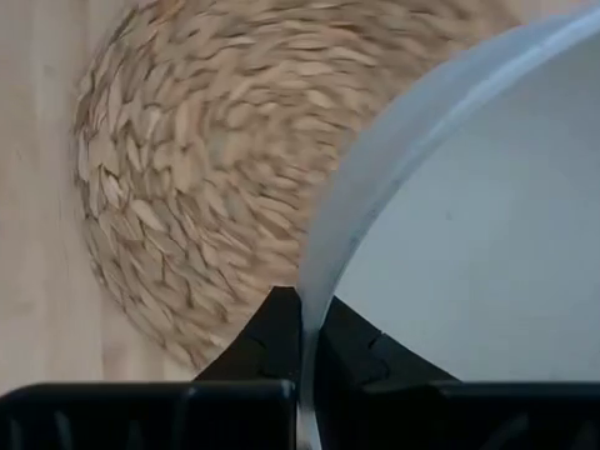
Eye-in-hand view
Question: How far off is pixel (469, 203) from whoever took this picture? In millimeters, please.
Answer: Approx. 118 millimeters.

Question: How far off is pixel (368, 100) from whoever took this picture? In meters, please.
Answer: Approx. 0.317 meters.

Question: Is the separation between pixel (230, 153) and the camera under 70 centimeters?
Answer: Yes.

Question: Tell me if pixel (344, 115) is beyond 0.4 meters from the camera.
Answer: No.

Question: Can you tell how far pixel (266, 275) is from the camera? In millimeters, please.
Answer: Approx. 312 millimeters.

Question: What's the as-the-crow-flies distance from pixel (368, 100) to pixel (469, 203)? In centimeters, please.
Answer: Approx. 21.8 centimeters.

